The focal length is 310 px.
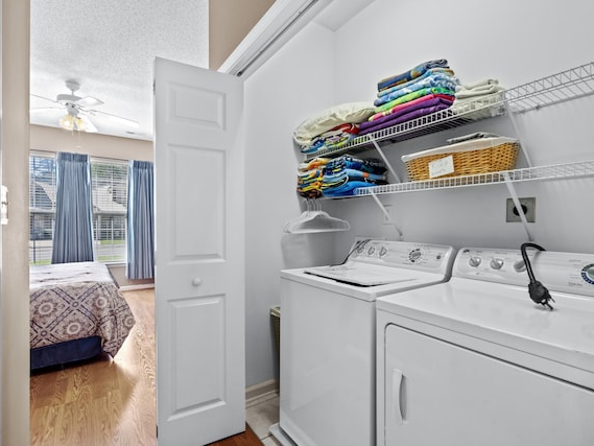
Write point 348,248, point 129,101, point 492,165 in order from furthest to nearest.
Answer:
point 129,101 > point 348,248 > point 492,165

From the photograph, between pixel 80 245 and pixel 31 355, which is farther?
pixel 80 245

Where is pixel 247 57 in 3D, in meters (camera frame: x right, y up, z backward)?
(-0.24, 0.80, -1.51)

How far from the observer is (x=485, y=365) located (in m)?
0.82

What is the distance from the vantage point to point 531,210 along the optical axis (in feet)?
4.37

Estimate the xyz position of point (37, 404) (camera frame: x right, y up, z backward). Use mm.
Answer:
(-1697, -1188, -2093)

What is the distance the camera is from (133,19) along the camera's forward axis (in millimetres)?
2477

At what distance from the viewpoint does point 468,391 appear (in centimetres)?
86

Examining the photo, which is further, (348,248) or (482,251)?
(348,248)

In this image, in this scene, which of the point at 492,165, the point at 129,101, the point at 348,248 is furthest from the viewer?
the point at 129,101

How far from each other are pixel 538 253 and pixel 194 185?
5.22ft

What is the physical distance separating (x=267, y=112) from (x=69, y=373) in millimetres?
2597

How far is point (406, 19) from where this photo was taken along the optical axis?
188 cm

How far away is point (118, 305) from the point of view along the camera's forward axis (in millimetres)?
2820

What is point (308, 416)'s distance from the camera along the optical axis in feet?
4.89

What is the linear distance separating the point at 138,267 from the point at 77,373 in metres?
3.34

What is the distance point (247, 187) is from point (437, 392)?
1556 millimetres

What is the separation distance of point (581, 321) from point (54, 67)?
4393 millimetres

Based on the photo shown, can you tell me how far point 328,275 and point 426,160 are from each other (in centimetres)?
72

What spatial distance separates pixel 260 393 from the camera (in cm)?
207

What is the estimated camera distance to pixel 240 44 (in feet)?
4.87

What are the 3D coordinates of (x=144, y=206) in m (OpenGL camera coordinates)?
(-2.76, 0.30, -5.75)

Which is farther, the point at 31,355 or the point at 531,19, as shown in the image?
the point at 31,355
